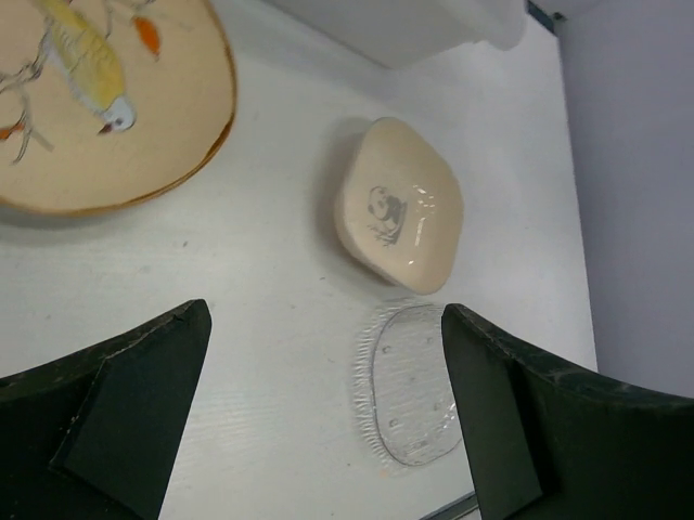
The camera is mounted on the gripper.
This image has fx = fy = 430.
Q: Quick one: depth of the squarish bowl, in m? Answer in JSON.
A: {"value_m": 0.421}
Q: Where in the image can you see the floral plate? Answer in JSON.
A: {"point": [98, 98]}
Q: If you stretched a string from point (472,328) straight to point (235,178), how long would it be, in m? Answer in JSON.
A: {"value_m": 0.243}
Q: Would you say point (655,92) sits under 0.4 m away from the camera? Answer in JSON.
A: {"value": false}
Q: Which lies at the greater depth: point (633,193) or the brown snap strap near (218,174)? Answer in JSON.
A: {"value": null}
